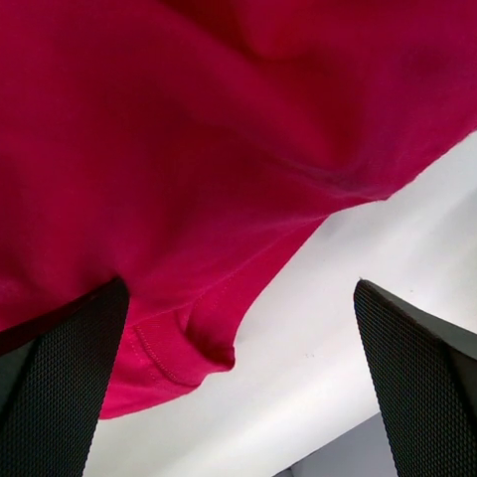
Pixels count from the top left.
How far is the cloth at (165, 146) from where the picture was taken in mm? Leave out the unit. 118
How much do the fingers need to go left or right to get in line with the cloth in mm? left: 21
